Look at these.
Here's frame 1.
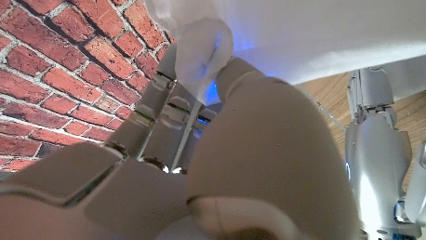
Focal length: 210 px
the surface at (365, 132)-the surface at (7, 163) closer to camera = the surface at (365, 132)
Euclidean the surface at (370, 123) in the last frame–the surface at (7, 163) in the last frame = 94.4 cm
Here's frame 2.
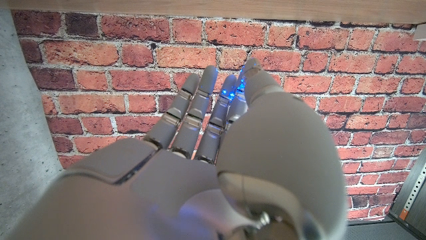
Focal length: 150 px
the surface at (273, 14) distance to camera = 42.2 cm
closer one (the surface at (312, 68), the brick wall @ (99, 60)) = the brick wall @ (99, 60)
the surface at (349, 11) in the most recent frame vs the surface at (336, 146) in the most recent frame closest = the surface at (349, 11) in the most recent frame
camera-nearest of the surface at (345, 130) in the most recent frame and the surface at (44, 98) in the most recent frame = the surface at (44, 98) in the most recent frame
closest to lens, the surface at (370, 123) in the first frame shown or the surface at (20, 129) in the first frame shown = the surface at (370, 123) in the first frame shown
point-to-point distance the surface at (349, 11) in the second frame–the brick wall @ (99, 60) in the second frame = 71.9 cm
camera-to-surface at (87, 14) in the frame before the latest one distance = 48.2 cm
